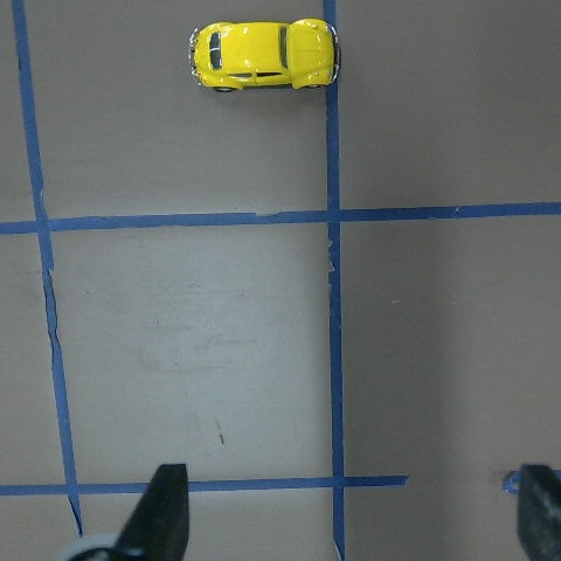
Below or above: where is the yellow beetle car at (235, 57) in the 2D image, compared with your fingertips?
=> above
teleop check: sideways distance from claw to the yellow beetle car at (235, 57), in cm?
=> left 6.4 cm
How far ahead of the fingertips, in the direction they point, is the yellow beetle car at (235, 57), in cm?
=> 25.0 cm
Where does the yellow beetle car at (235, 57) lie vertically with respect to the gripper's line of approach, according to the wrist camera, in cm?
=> up 19.4 cm
